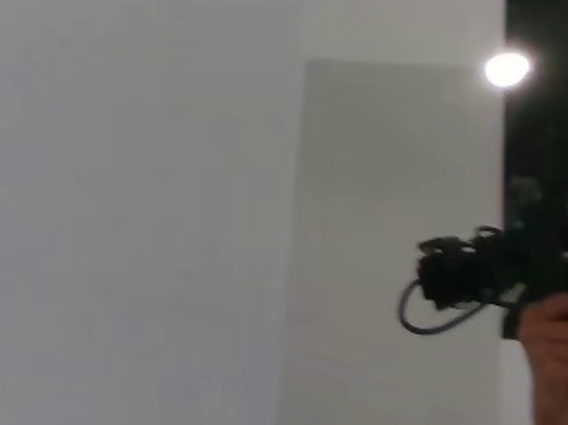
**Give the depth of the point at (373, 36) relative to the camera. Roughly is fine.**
Roughly 201 cm

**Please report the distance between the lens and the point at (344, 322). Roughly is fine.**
Roughly 181 cm

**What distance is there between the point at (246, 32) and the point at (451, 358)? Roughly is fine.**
Roughly 93 cm

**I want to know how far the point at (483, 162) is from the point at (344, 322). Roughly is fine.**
Roughly 39 cm

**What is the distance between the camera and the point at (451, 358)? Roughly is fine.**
Roughly 179 cm

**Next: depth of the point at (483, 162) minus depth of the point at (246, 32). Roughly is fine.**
Roughly 91 cm

